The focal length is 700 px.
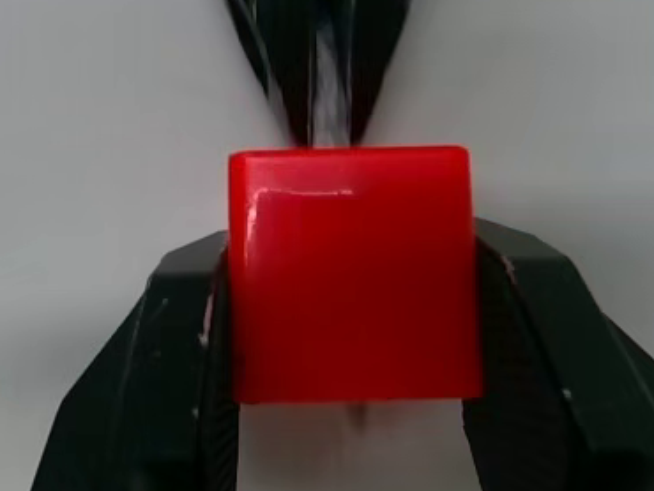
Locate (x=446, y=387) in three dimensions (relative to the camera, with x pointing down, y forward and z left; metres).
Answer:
(0.016, 0.080, -0.013)

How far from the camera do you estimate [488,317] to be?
0.259 ft

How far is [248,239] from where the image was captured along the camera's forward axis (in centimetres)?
8.0

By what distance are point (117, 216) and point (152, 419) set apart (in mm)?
50

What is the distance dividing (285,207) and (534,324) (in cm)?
3.0

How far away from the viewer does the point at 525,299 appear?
71 mm

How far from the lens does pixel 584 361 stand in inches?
2.58

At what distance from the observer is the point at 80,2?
104mm

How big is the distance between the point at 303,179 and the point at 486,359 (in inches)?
1.14

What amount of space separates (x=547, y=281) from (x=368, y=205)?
2.1cm

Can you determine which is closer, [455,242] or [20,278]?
[455,242]

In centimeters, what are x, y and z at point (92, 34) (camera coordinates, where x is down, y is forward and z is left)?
(-3.3, 10.4, 3.7)

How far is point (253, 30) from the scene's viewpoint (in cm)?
9.2

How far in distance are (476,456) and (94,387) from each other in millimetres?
48

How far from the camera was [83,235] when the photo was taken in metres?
0.104

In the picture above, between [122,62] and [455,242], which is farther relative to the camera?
[122,62]

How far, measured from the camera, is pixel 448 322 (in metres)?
0.081

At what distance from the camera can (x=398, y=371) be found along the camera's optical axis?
7.9cm

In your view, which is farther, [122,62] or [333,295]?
[122,62]

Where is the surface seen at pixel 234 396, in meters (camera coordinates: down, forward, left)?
(0.017, 0.079, 0.011)
